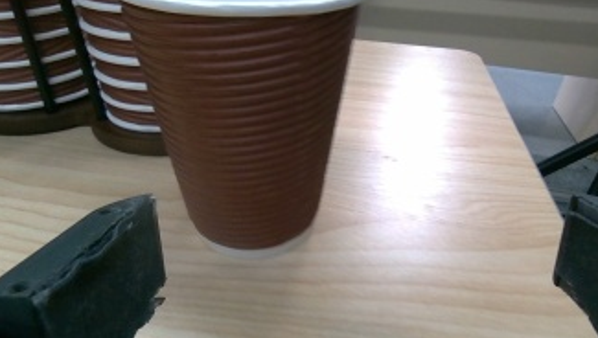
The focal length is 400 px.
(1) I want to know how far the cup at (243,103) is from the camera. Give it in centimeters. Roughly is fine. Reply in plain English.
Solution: Maybe 13 cm.
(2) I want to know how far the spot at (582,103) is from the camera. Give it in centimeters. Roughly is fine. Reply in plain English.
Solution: Maybe 174 cm.
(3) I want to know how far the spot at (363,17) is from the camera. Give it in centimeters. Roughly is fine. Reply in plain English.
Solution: Maybe 157 cm.
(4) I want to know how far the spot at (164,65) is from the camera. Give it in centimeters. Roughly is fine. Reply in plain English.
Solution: Maybe 13 cm.
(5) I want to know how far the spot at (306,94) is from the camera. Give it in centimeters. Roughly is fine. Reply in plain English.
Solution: Maybe 14 cm.
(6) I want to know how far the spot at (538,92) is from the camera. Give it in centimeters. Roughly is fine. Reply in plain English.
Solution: Maybe 225 cm.
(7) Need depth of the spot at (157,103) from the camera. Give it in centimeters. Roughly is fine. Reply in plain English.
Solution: Depth: 15 cm.
